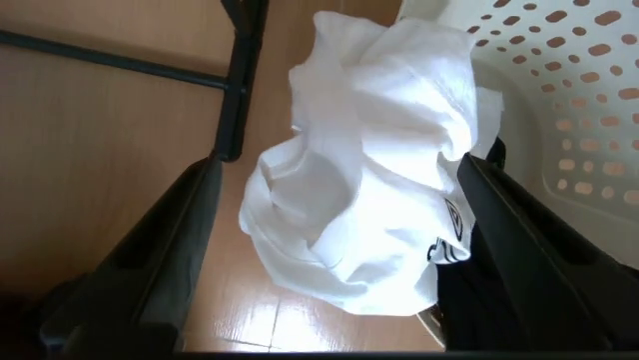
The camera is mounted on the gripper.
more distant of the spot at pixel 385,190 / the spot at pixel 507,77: spot at pixel 507,77
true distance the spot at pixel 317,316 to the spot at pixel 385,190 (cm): 45.1
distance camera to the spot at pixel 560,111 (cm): 48.1
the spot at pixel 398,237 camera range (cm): 21.1
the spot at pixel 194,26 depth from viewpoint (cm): 52.5
